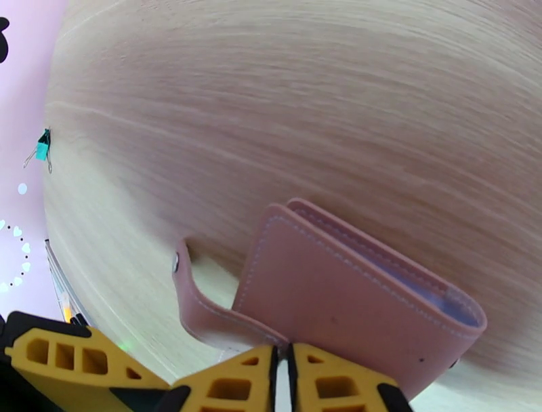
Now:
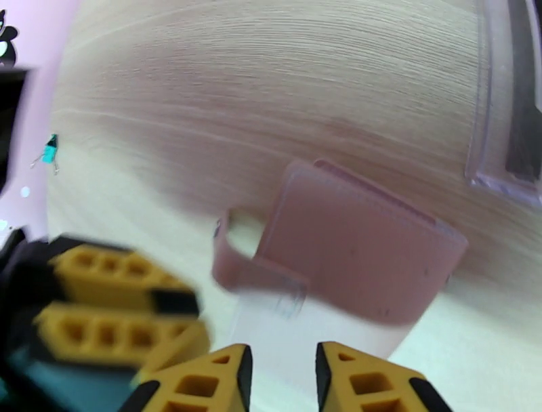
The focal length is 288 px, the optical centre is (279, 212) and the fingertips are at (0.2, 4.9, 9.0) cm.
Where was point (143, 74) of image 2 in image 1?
[130, 62]
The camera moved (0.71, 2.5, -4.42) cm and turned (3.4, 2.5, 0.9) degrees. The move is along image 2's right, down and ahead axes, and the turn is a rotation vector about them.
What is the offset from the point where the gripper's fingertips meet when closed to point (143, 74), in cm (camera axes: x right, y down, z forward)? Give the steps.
Match in image 1: (130, 62)
Lens distortion: small
Without the rotation = (130, 62) rotated by (-3.4, -2.5, -0.9) degrees = (116, 82)
Shift in x = 116 - 143 = -27 px
Pixels from centre = 116 - 279 = -163 px
Depth = (focal length * move right - pixels from centre * move ahead) / shift = (288 * 0.71 - (-163) * (-4.42)) / (-27) = (204.48 - 720.46) / (-27) = -515.98 / (-27) = 19.1 cm
Right of the camera ≈ -11.1 cm
Down from the camera ≈ -11.3 cm
Offset = (right, down, depth) - fingertips = (-11.1, -11.3, 19.1) - (0.2, 4.9, 9.0) = (-11.3, -16.2, 10.1) cm
Between the fingers? no
